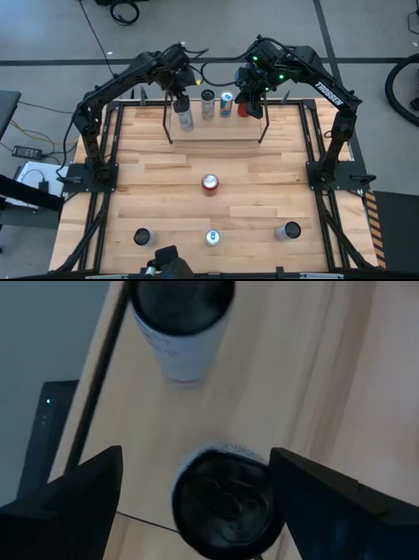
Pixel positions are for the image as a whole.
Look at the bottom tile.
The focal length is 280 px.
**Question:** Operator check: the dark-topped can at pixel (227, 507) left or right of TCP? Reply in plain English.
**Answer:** Easy: right.

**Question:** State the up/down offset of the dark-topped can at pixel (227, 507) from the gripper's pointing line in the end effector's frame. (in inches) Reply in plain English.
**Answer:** Moving 1.2 inches down aligns it.

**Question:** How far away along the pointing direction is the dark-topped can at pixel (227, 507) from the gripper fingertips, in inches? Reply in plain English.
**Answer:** The dark-topped can at pixel (227, 507): 0.5 inches.

